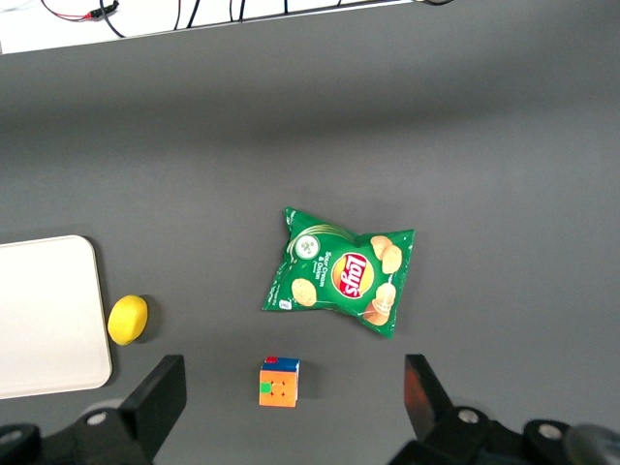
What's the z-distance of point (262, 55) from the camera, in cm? 59.6
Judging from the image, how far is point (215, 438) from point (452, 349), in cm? 40.7
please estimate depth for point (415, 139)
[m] 0.581
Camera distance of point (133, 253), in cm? 62.7
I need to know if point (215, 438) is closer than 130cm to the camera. Yes.
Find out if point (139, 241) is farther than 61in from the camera No.
